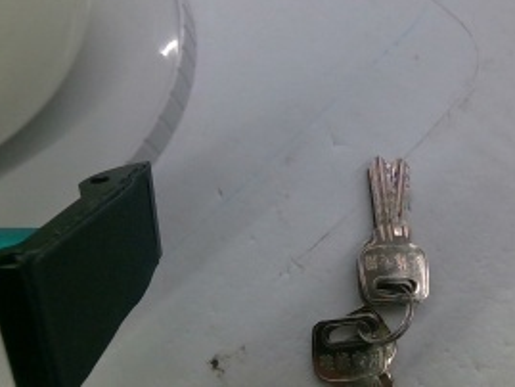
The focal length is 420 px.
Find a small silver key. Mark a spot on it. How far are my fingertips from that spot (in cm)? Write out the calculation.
Where the fingertips would meet: at (349, 184), depth: about 11.4 cm
Small silver key: at (393, 271), depth: about 14.1 cm
Ahead = object depth - fingertip depth = 14.1 - 11.4 = 2.7 cm
Right of the fingertips: about 1.7 cm
Down from the fingertips: about 3.1 cm
Total distance = sqrt(ahead^2 + right^2 + down^2) = sqrt(2.7^2 + 1.7^2 + 3.1^2) = 4.4 cm
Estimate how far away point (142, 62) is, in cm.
16.1
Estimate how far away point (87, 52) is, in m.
0.162
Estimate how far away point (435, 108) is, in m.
0.171
